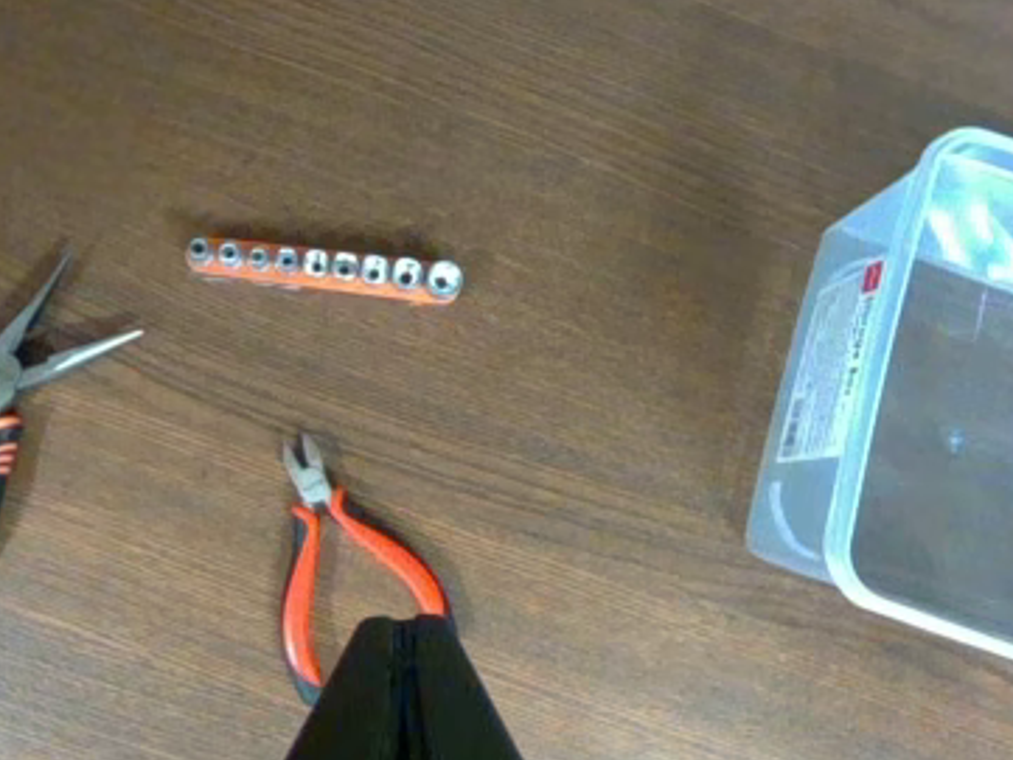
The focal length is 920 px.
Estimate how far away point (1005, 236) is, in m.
0.419
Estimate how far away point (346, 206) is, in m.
0.421
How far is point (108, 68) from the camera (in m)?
0.423
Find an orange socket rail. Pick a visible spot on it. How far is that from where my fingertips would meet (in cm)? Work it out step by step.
Where the fingertips would meet: at (403, 662), depth ≈ 9.5 cm
Orange socket rail: at (413, 281), depth ≈ 40.3 cm
Ahead = object depth - fingertip depth = 40.3 - 9.5 = 30.8 cm
Right of the fingertips ≈ 0.1 cm
Down from the fingertips ≈ -6.0 cm
Total distance = sqrt(ahead^2 + right^2 + down^2) = sqrt(30.8^2 + 0.1^2 + (-6.0)^2) = 31.4 cm
